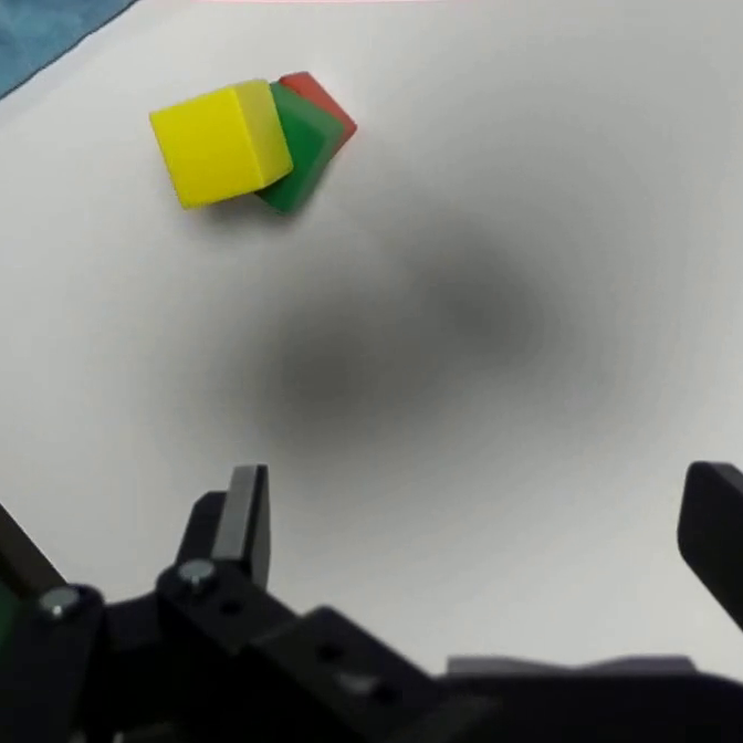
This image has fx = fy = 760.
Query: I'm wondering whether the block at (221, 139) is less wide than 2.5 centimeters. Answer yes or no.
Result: No
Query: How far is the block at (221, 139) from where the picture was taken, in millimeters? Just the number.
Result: 368
